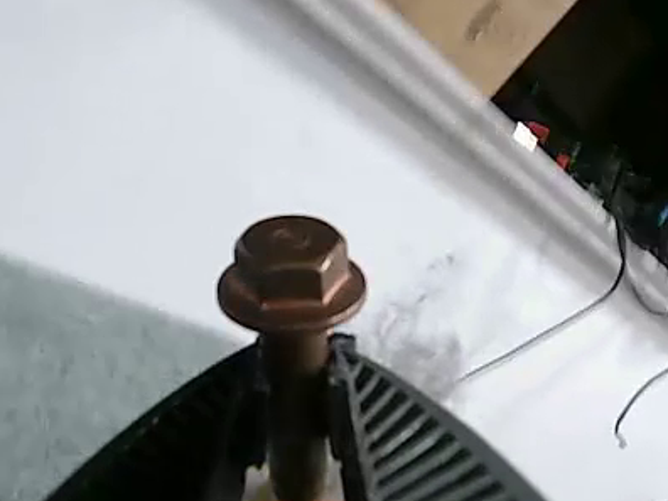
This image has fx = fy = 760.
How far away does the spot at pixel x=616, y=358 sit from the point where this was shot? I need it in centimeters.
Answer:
87.8cm.
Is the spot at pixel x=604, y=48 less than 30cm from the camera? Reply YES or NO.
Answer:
NO.
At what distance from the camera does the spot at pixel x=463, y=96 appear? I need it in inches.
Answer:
21.1in.
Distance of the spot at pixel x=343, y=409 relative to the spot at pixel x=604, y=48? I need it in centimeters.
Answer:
71.8cm.
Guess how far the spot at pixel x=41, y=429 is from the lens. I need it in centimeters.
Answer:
35.1cm.
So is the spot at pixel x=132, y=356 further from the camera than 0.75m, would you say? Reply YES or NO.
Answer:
NO.
